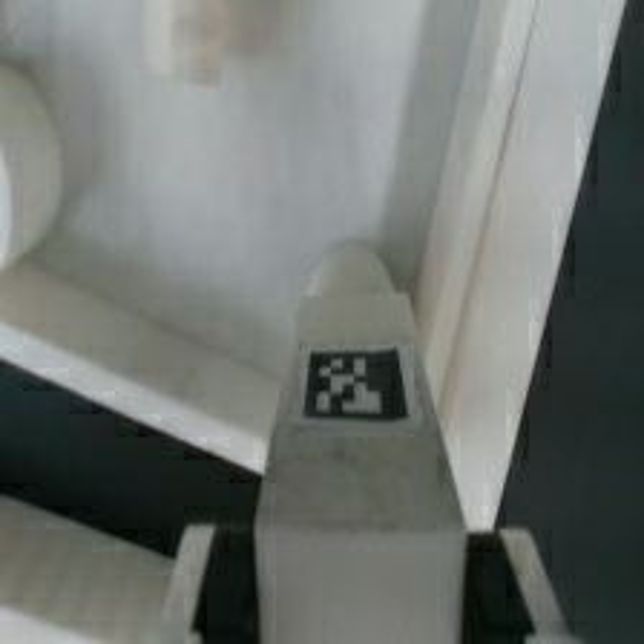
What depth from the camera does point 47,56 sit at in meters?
0.139

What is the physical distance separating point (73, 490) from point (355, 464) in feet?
0.473

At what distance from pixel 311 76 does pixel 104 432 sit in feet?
0.346

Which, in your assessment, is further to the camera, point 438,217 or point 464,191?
point 438,217

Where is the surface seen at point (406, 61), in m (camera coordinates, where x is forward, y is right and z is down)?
(0.138, 0.024, -0.044)

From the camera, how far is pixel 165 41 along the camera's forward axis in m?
0.113

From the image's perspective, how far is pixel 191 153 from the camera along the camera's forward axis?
0.474ft

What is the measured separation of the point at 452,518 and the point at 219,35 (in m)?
0.093

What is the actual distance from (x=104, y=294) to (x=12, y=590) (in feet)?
0.210

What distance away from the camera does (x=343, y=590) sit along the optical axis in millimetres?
68

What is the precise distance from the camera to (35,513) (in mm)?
172

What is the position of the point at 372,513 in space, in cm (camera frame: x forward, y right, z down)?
(6.7, 0.7, 1.6)

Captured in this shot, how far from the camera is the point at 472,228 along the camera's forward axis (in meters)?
0.121

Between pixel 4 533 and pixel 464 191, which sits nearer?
pixel 464 191

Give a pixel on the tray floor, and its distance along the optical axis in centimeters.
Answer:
(173, 231), 15.0 centimeters

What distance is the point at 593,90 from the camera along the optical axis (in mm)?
112

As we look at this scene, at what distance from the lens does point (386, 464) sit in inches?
2.87

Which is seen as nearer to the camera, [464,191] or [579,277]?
[464,191]

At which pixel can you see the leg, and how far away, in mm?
[360,432], 77 mm
